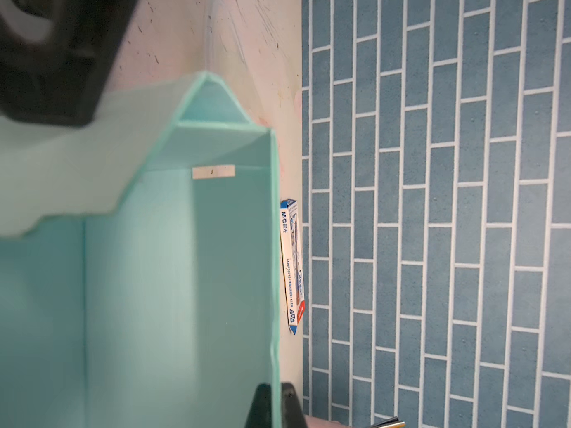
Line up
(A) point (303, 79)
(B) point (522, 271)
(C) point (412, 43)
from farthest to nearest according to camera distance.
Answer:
(A) point (303, 79) > (C) point (412, 43) > (B) point (522, 271)

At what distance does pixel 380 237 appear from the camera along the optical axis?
20.75 inches

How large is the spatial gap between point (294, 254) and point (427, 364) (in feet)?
1.037

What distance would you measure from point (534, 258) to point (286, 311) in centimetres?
39.7

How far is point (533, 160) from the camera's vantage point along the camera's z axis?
0.459m

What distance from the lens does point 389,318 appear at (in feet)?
1.702

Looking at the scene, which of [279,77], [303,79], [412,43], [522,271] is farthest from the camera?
[303,79]

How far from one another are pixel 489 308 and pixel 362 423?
30.9cm

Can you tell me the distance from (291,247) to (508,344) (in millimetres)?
392

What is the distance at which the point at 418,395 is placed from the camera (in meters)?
0.501

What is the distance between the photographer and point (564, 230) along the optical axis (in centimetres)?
44.6

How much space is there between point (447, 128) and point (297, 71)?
0.883ft

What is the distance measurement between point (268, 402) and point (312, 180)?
0.508 metres

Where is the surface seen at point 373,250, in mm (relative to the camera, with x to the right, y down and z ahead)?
(163, 66, 531)

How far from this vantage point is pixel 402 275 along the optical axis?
51.4cm

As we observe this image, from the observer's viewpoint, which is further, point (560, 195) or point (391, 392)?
point (391, 392)

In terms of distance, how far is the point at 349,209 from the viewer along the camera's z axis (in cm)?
54.6

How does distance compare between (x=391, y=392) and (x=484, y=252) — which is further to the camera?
(x=391, y=392)

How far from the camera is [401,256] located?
1.688ft

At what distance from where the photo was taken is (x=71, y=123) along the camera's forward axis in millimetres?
60

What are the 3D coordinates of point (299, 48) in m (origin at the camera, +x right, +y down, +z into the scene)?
(0.022, -0.272, 0.520)

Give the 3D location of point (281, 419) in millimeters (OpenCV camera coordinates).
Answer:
(-1, 52, 71)

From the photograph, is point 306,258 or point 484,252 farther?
point 306,258
